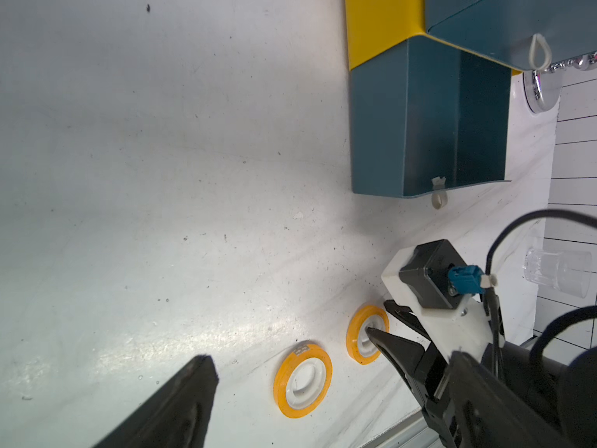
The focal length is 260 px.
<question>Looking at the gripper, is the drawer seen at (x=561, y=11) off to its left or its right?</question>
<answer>right</answer>
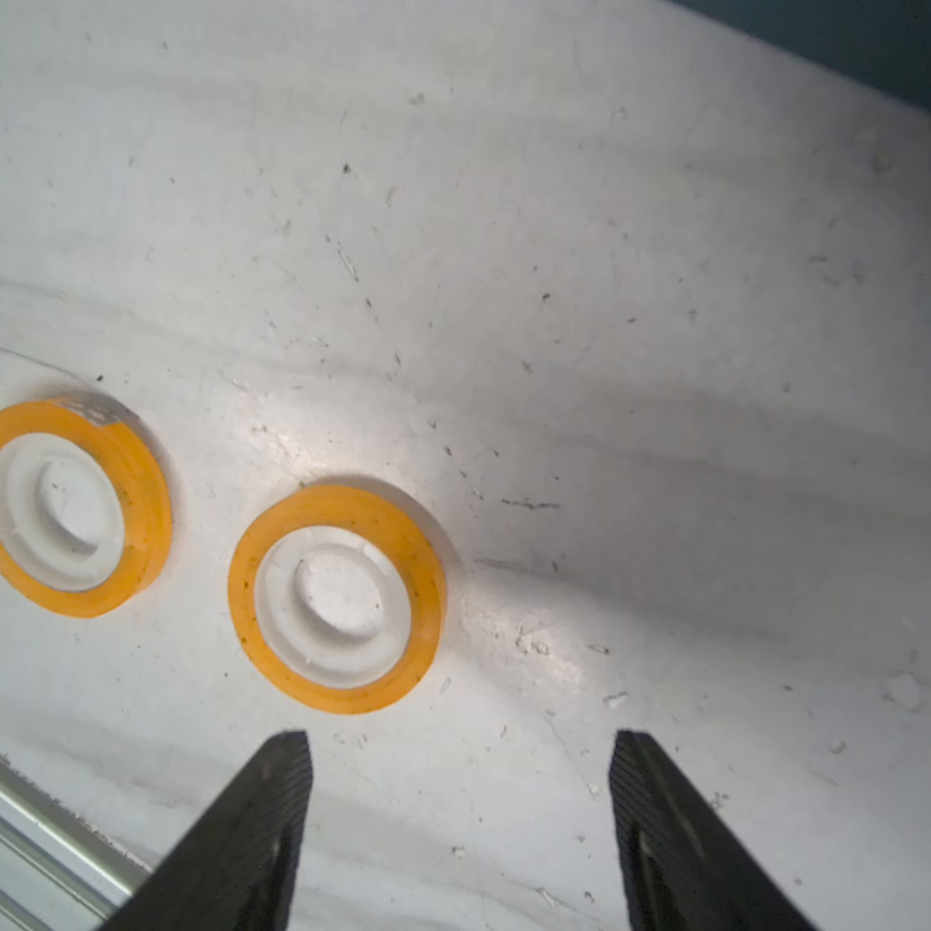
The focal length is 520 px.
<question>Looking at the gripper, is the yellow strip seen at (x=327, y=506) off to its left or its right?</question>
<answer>left</answer>
